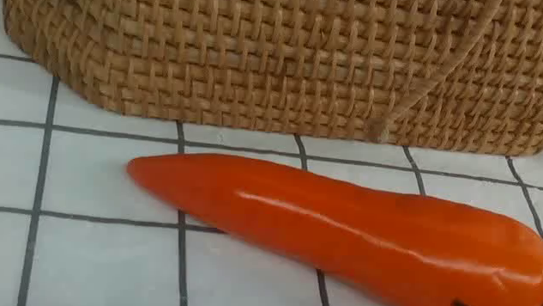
How far does the camera sit from the spot at pixel (x=62, y=266)?
A. 41.0 centimeters
B. 24.4 centimeters
C. 14.5 centimeters
-> B
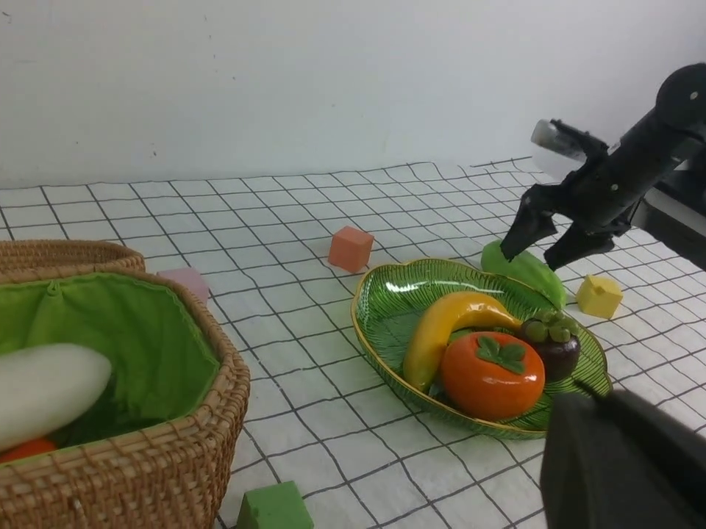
How far does the camera sit from the spot at pixel (x=354, y=340)?
A. 139.7 centimeters
B. 31.2 centimeters
C. 66.0 centimeters
-> C
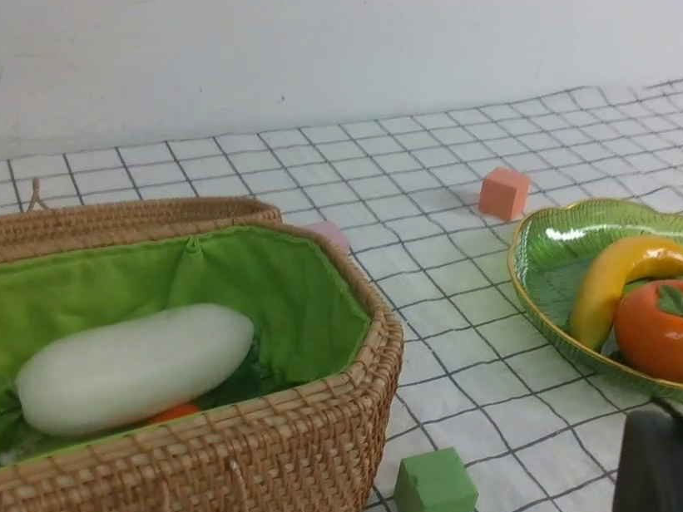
How far does the camera sit from the spot at pixel (x=115, y=258)?
A. 43.4 centimeters
B. 20.8 centimeters
C. 90.7 centimeters
D. 9.9 centimeters
-> A
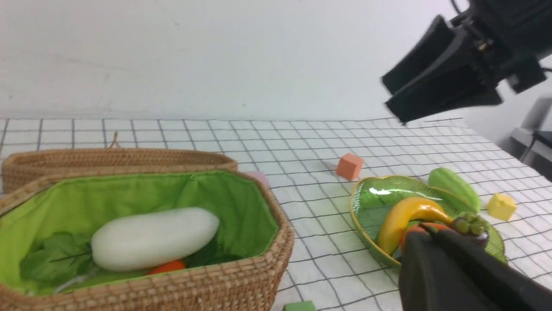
How far does the camera sit from the spot at pixel (x=528, y=27)?
A. 24.3 centimeters
B. 43.8 centimeters
-> A
